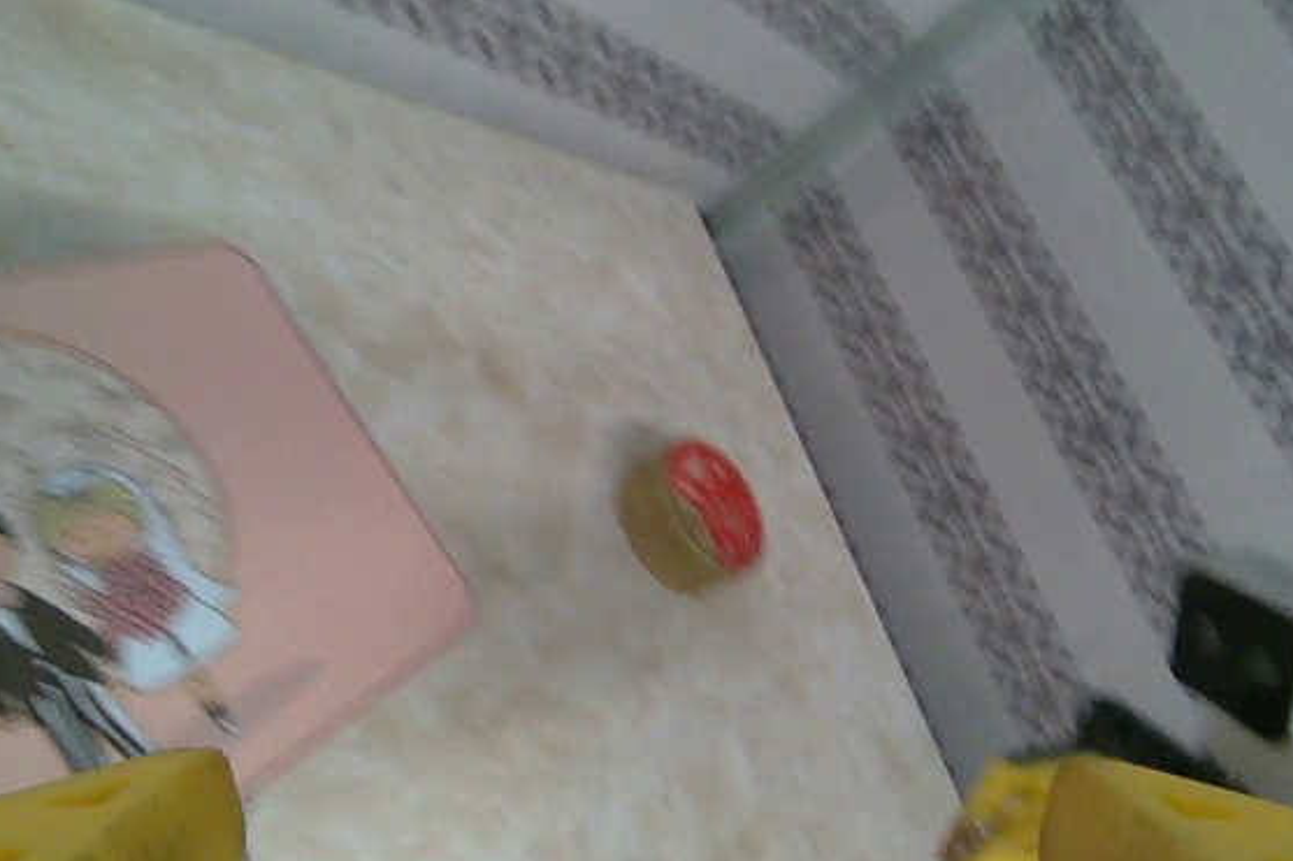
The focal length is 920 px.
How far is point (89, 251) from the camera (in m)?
0.402
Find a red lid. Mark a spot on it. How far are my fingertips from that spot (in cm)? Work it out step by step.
Where the fingertips would meet: at (642, 800), depth ≈ 9.4 cm
Red lid: at (704, 476), depth ≈ 59.7 cm
Forward = object depth - fingertip depth = 59.7 - 9.4 = 50.3 cm
Right of the fingertips ≈ 4.5 cm
Down from the fingertips ≈ -2.8 cm
Straight-line distance = sqrt(forward^2 + right^2 + down^2) = sqrt(50.3^2 + 4.5^2 + (-2.8)^2) = 50.6 cm
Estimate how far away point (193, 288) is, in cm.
32.7
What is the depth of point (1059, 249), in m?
0.739
